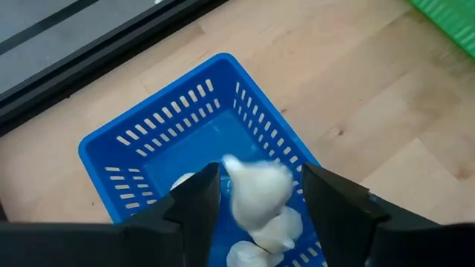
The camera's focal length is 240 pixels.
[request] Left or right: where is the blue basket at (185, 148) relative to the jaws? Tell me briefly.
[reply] Should be left.
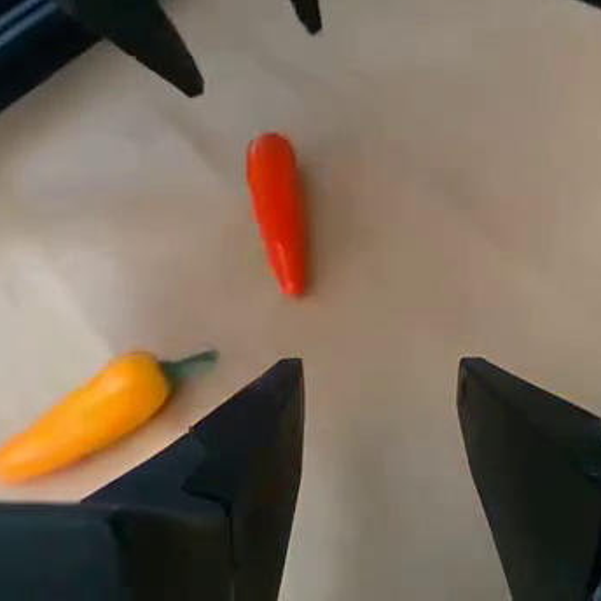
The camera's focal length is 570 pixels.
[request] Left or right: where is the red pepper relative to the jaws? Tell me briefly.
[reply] Should be left.
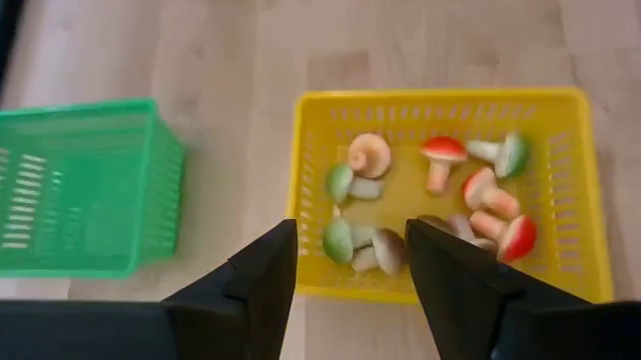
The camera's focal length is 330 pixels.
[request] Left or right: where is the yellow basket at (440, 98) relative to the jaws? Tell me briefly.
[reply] Should be right.
